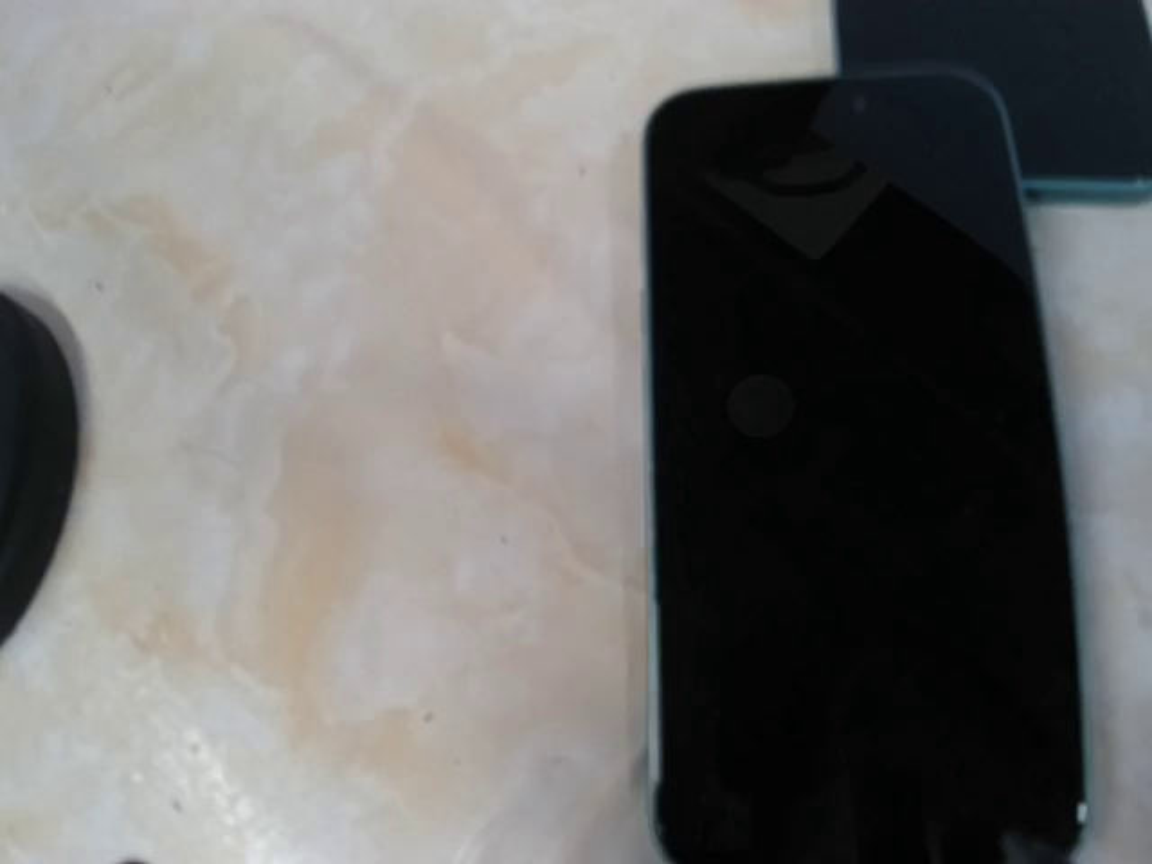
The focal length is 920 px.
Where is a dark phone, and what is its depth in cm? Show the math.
Location: (846, 486)
Edges: (651, 469), (1059, 465)
Apparent span = √((1059 − 651)² + (469 − 465)²) = 408 px
Physical span ≈ 6.9 cm
Depth = focal length × physical span / apparent span = 920 × 6.9 / 408 = 15.6 cm
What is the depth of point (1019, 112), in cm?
17.1
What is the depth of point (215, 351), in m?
0.20
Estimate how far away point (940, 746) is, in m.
0.13
